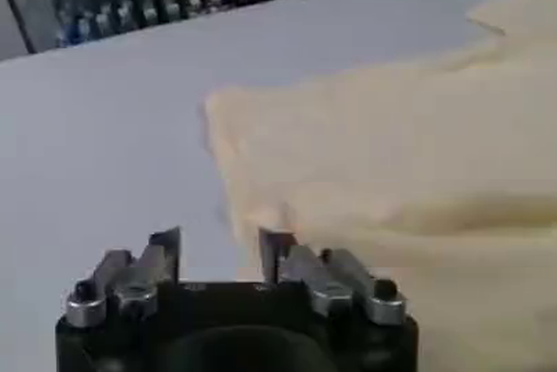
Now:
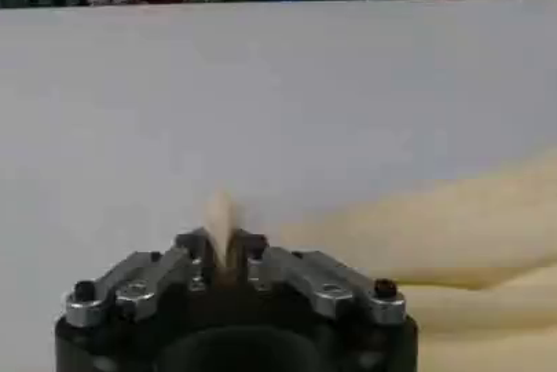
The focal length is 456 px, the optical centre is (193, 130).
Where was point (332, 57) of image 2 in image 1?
[403, 23]
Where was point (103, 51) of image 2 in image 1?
[200, 53]
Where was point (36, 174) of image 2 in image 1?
[158, 146]
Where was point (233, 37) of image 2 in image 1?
[309, 23]
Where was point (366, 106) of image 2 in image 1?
[433, 60]
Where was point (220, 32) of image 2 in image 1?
[298, 20]
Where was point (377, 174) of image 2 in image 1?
[438, 114]
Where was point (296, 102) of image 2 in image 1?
[366, 67]
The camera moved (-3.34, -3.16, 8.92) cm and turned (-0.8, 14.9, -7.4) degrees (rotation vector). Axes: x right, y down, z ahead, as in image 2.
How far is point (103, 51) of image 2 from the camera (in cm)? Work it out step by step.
In image 1: (200, 53)
Lens distortion: small
Corrected for the turn = (200, 53) rotated by (0.8, -14.9, 7.4) degrees = (90, 38)
Shift in x = 90 − 103 = -13 px
Pixels from centre = 90 − 193 = -103 px
Depth = (focal length × move right − pixels from centre × move ahead) / shift = (456 × (-3.34) − (-103) × 8.92) / (-13) = (-1523.04 − (-918.76)) / (-13) = -604.28 / (-13) = 46.5 cm
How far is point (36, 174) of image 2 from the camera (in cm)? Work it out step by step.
In image 1: (158, 146)
Lens distortion: small
Corrected for the turn = (158, 146) rotated by (0.8, -14.9, 7.4) degrees = (32, 127)
Shift in y = 127 − 174 = -47 px
Pixels from centre = 127 − 130 = -3 px
Depth = (focal length × move down − pixels from centre × move ahead) / shift = (456 × (-3.16) − (-3) × 8.92) / (-47) = (-1440.96 − (-26.76)) / (-47) = -1414.2 / (-47) = 30.1 cm
